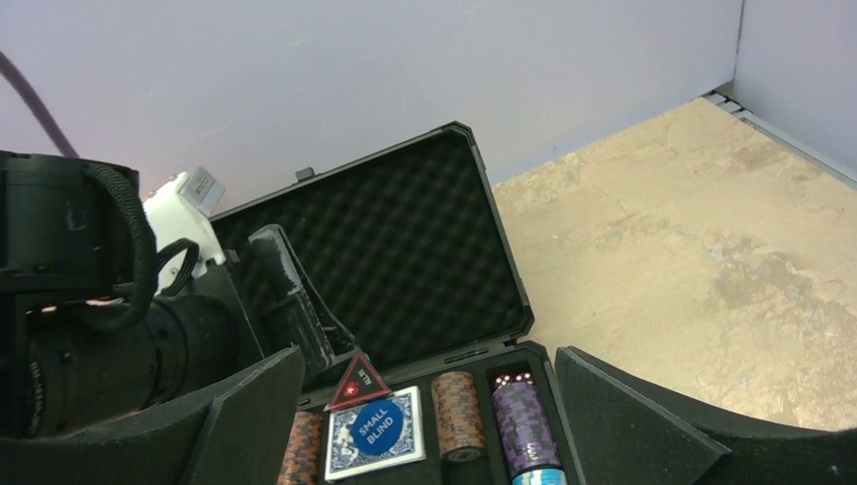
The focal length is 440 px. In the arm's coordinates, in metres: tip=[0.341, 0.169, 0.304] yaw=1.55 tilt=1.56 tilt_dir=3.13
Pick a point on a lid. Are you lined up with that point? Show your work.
Lid: pixel (391, 224)
Spot straight below the gripper: below the image
Error right in the image ≈ -0.095 m
Error up in the image ≈ 0.258 m
Image right, in the arm's axes = (cos(yaw), sin(yaw)) = (cos(1.55), sin(1.55)) = (0.021, 1.000)
Image up, in the arm's axes = (-sin(yaw), cos(yaw)) = (-1.000, 0.021)
Move = error right · image right + error up · image up = -0.095 · (0.021, 1.000) + 0.258 · (-1.000, 0.021) = (-0.260, -0.090) m
New position = tip + move = (0.341, 0.169) + (-0.260, -0.090) = (0.081, 0.079) m
Distance to move = √((-0.260)² + (-0.090)²) = 0.275 m
Lined up (within 0.02 m)? 0.275 ≥ 0.02, so no
